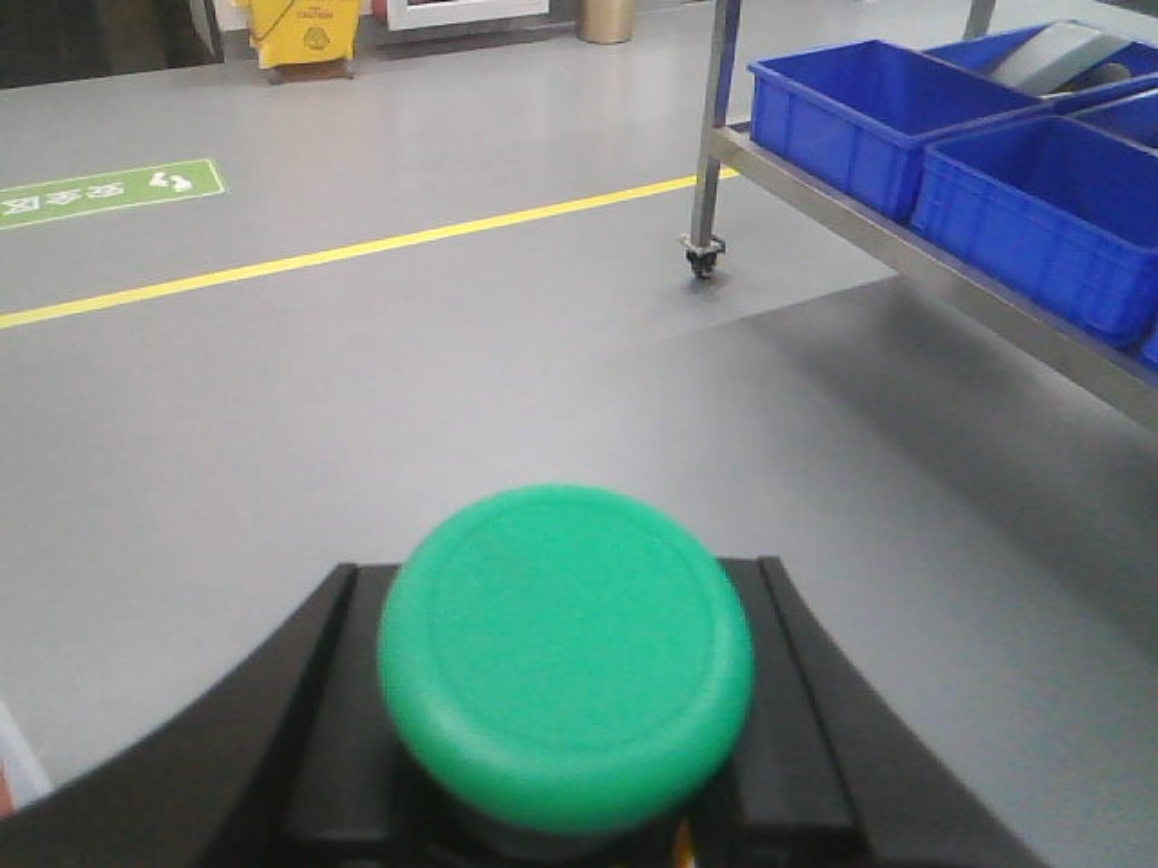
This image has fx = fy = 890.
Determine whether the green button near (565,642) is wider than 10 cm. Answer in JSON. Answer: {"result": false}
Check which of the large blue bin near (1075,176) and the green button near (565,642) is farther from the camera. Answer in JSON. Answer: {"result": "large blue bin"}
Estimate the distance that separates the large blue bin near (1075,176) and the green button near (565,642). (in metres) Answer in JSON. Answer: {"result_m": 1.793}
